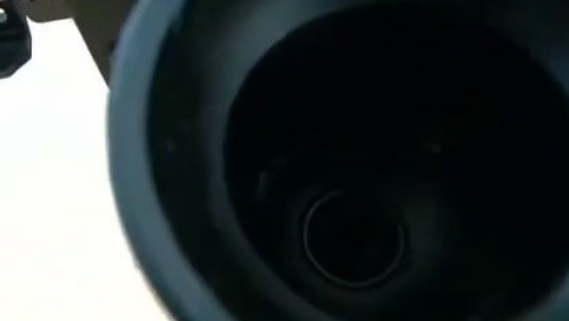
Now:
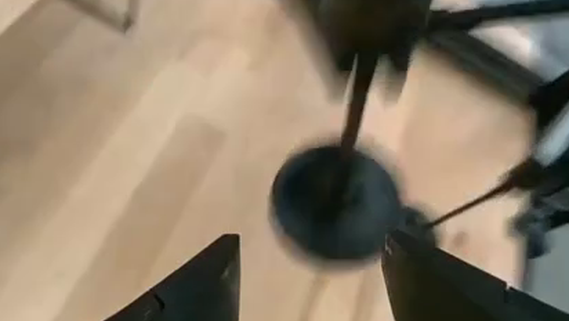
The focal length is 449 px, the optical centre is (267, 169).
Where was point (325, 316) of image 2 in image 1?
out of view
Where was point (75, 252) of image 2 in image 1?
out of view
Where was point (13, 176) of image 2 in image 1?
out of view
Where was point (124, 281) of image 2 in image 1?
out of view
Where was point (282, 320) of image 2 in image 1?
out of view
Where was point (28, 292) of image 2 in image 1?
out of view
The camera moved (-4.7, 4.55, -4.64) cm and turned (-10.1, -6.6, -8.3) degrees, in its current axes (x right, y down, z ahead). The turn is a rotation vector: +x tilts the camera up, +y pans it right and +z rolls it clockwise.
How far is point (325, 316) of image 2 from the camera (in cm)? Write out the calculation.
Same point in image 1: out of view, so can't triangulate
Depth ≈ 42.0 cm
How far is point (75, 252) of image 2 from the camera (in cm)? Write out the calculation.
Same point in image 1: out of view, so can't triangulate
Depth ≈ 36.7 cm
